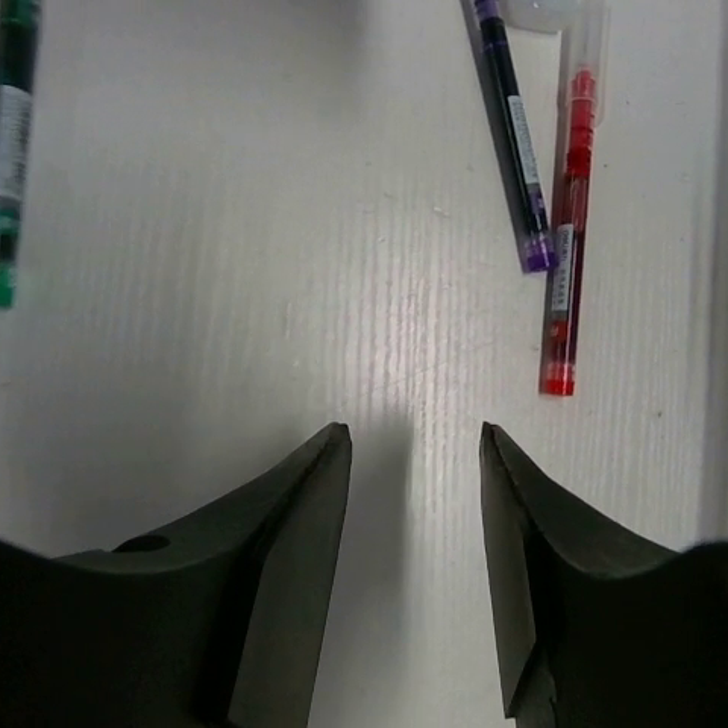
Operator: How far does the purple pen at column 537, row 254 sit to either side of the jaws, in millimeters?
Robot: right by 39 mm
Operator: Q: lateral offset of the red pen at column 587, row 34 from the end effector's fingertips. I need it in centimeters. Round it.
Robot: right by 6 cm
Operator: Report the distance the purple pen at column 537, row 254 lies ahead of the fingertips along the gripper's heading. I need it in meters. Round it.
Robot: around 0.07 m
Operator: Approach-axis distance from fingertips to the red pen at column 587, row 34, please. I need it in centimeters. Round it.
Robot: around 15 cm
